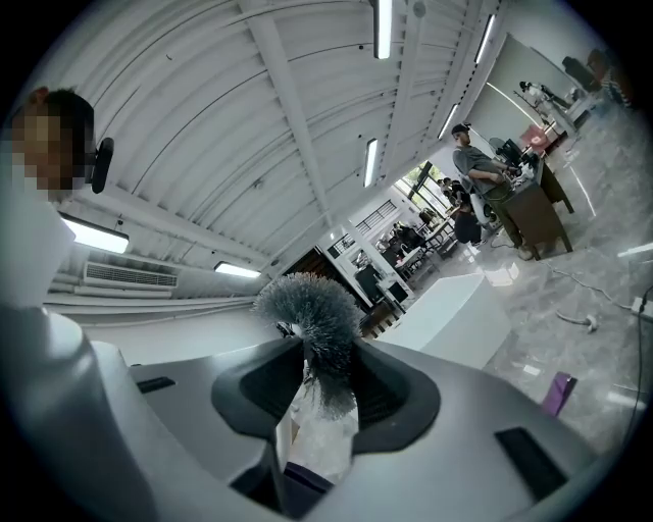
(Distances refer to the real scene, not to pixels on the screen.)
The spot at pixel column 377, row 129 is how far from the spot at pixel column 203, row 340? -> ~499 centimeters
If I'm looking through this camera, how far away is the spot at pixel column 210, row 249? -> ~199 centimeters
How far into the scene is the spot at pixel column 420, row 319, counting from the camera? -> ~114 centimeters
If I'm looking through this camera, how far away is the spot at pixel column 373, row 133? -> ~228 centimeters
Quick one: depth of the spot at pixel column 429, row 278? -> ~336 centimeters
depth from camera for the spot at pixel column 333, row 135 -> ~188 centimeters
